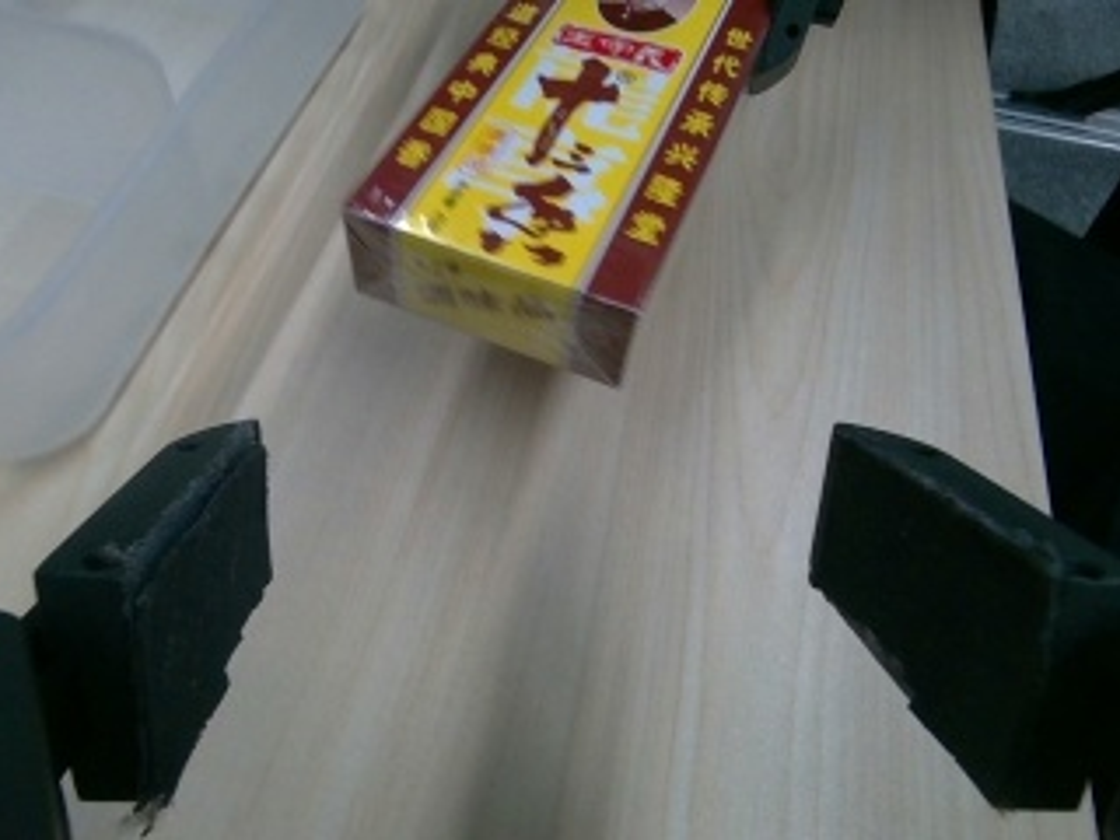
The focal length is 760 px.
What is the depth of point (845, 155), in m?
0.246
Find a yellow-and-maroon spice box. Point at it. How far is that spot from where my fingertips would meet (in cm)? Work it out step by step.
Where the fingertips would meet: at (544, 463), depth ≈ 11.2 cm
Yellow-and-maroon spice box: at (519, 201), depth ≈ 14.2 cm
Ahead = object depth - fingertip depth = 14.2 - 11.2 = 3.0 cm
Right of the fingertips ≈ -0.2 cm
Down from the fingertips ≈ -4.7 cm
Total distance = √(ahead² + right² + down²) = √(3.0² + (-0.2)² + (-4.7)²) = 5.6 cm
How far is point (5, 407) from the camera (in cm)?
15.5
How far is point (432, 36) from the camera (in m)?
0.273
